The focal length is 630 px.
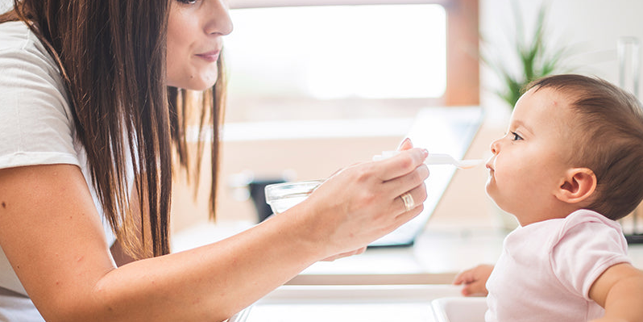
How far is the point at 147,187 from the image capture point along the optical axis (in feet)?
2.79

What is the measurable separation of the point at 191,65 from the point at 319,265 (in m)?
0.48

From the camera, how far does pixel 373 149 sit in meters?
2.16

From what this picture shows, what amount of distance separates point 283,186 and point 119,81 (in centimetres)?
25

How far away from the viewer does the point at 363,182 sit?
0.67 metres

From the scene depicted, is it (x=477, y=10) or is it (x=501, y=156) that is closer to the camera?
(x=501, y=156)

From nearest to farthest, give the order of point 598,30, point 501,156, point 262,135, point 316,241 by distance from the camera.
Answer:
point 316,241 < point 501,156 < point 598,30 < point 262,135

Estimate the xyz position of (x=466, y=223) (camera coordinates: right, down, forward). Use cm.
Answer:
(45, 19, 196)

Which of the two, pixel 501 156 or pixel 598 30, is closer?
pixel 501 156

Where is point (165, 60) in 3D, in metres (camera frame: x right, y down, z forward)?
(-0.21, -0.13, 0.83)

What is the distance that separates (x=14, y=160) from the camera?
0.67 m

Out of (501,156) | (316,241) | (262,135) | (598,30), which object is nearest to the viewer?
(316,241)

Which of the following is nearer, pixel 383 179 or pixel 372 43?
pixel 383 179

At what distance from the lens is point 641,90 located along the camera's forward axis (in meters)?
1.83

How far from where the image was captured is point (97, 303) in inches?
25.2

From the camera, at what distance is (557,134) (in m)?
0.83

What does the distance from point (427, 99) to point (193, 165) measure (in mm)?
949

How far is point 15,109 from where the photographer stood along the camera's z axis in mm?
696

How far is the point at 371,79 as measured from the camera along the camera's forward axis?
2503 millimetres

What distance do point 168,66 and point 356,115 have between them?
5.32ft

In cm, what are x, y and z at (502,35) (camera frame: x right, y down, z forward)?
(61, -42, 215)

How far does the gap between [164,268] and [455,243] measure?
1026mm

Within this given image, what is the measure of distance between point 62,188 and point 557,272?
57 centimetres
